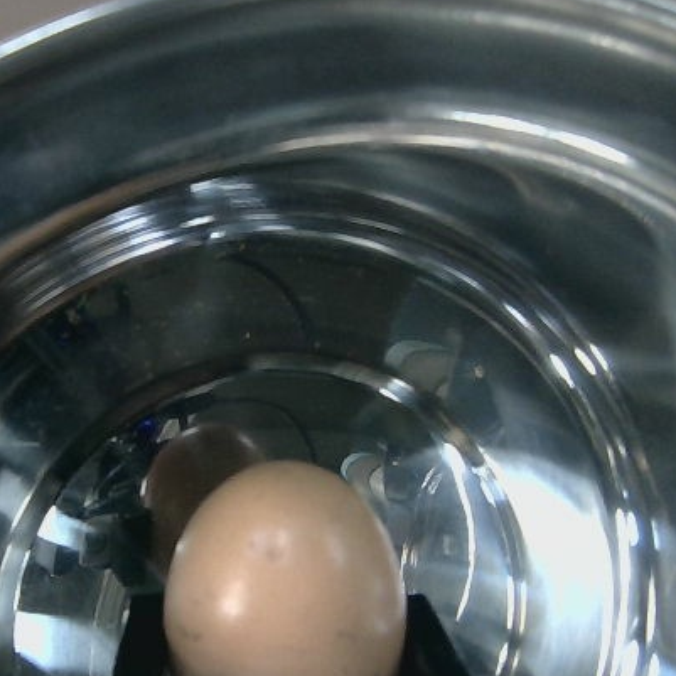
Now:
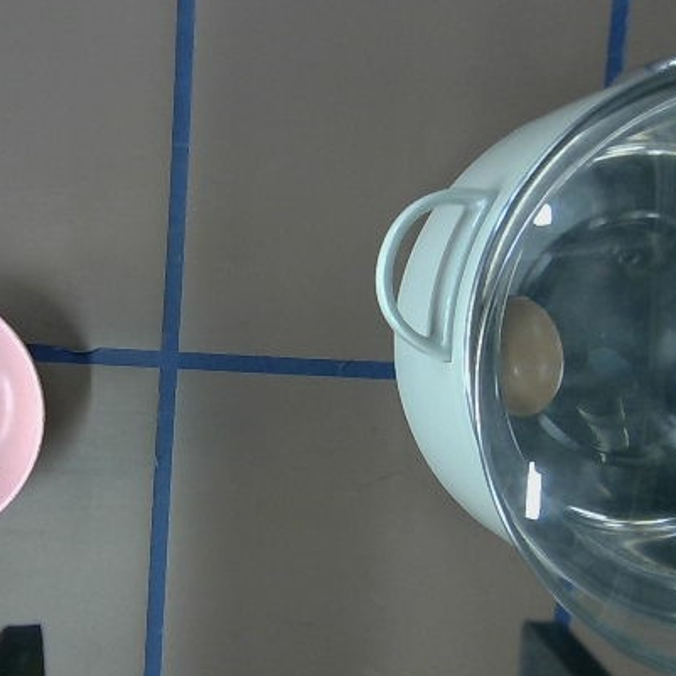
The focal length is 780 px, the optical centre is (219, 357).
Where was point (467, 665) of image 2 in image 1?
out of view
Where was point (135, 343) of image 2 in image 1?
out of view
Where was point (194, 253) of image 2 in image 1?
out of view
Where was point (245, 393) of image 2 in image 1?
out of view
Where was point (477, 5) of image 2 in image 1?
out of view
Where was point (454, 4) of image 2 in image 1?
out of view
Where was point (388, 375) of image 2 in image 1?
out of view
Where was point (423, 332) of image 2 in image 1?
out of view
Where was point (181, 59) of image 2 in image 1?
out of view
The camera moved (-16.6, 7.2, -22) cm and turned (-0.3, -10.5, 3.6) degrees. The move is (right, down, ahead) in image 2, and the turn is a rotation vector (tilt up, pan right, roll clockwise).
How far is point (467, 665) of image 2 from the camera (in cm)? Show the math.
Match in image 1: out of view, so can't triangulate
Depth ≈ 46.1 cm
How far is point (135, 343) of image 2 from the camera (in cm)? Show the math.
Match in image 1: out of view, so can't triangulate
Depth ≈ 44.8 cm
